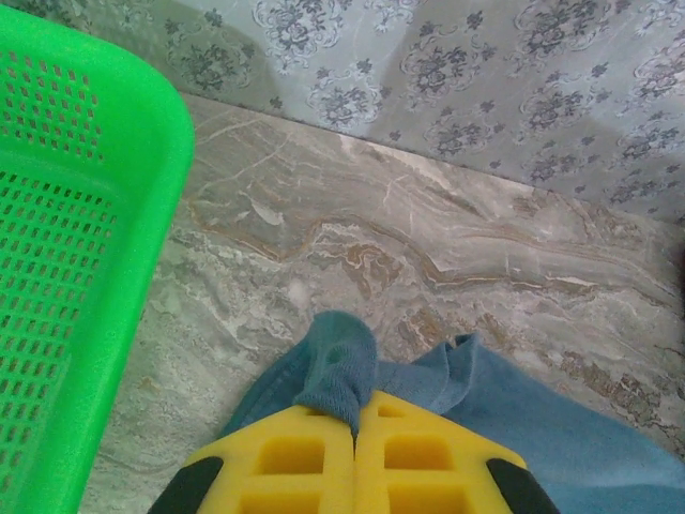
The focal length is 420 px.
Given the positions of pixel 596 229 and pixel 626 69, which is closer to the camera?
pixel 626 69

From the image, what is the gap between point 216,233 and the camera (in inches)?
12.55

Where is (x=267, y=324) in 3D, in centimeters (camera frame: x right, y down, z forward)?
(-5.9, 4.9, 30.6)

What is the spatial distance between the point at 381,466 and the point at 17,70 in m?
0.293

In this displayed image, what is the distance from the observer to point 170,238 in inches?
12.03

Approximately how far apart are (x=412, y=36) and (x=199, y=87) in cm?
18.1

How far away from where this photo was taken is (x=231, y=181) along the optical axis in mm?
340

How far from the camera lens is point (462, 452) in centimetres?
6.5

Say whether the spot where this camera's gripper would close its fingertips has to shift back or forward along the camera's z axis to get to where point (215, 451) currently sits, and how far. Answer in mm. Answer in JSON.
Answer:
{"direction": "back", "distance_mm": 27}

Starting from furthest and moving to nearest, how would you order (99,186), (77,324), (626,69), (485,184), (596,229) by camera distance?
1. (596,229)
2. (485,184)
3. (626,69)
4. (99,186)
5. (77,324)

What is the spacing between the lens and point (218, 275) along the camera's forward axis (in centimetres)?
30.7

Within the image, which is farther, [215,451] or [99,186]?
[99,186]

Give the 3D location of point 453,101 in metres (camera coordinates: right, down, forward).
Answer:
(0.091, -0.135, 0.362)

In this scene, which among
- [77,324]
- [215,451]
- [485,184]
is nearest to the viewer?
[215,451]

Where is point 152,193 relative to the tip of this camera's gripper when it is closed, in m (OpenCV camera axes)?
(-0.101, -0.068, 0.120)

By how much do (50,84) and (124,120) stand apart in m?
0.043

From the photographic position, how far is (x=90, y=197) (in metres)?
0.296

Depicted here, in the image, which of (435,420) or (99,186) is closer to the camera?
(435,420)

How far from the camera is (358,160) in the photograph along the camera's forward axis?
39.5 cm

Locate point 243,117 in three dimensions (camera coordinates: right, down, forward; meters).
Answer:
(-0.092, -0.124, 0.369)

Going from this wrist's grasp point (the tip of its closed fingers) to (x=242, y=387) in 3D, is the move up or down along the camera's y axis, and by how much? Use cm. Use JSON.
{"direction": "down", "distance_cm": 5.2}

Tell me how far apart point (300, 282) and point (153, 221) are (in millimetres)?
141

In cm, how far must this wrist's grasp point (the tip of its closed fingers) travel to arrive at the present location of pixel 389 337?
24.6

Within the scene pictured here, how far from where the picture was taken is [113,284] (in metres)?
0.191

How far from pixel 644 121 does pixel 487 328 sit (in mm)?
236

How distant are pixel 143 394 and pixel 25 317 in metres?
0.084

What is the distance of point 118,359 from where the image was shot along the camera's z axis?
0.585 ft
